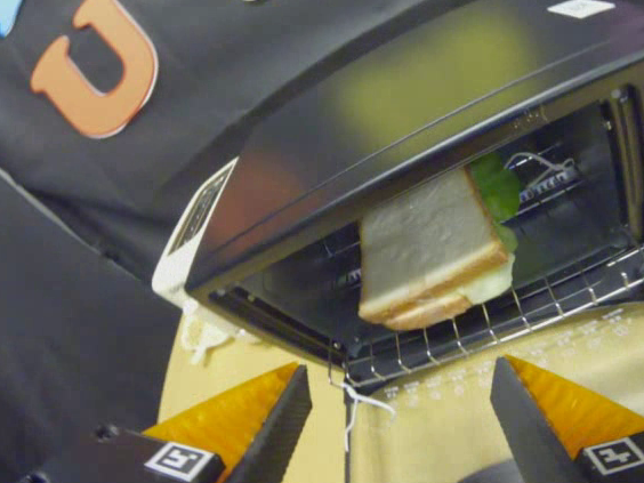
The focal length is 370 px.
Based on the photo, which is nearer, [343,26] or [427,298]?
[427,298]

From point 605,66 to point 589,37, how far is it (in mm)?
38

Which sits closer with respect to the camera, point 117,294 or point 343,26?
point 343,26

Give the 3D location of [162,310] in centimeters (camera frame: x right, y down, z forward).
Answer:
(-41.8, 19.9, 89.3)

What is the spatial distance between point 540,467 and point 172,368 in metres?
0.555

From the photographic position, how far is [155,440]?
3.05 inches

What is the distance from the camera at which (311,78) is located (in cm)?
52.6

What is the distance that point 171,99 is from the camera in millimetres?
576

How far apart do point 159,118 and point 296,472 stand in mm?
637

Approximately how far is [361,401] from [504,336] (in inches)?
5.59

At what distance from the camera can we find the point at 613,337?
0.632ft

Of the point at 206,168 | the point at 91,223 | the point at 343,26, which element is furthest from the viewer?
the point at 91,223

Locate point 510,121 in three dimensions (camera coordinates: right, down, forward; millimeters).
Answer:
(69, -52, 120)

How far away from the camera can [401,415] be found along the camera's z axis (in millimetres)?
260

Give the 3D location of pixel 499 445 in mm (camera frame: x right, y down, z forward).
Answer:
(109, 161, 195)

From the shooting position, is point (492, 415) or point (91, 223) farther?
point (91, 223)

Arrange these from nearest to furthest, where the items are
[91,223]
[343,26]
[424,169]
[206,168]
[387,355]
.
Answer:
[424,169] < [387,355] < [343,26] < [206,168] < [91,223]

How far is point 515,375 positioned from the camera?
11.5cm

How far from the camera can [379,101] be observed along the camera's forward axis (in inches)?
7.74

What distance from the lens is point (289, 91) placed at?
54.4cm

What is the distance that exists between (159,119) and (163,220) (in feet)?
0.801

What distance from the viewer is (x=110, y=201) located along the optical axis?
2.383 feet

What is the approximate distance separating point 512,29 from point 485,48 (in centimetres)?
2.8
